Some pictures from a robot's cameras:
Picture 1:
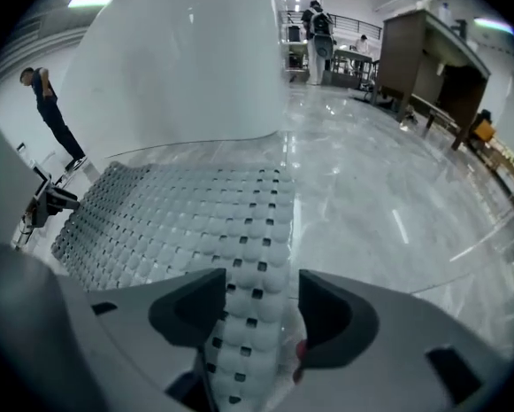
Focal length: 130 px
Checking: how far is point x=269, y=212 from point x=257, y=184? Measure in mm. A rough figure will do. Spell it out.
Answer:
fifty-eight millimetres
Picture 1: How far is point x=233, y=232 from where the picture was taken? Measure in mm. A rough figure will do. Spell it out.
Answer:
one hundred sixty-four millimetres
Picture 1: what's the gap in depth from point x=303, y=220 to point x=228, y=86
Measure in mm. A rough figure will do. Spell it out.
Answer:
sixty millimetres
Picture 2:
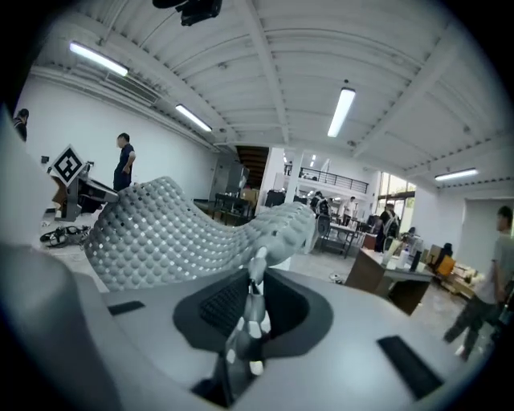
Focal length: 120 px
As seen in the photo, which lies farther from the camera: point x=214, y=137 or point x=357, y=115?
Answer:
point x=214, y=137
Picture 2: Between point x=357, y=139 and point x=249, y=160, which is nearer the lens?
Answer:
point x=357, y=139
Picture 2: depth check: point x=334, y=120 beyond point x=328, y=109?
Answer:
no
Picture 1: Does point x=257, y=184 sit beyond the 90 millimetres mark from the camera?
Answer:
yes
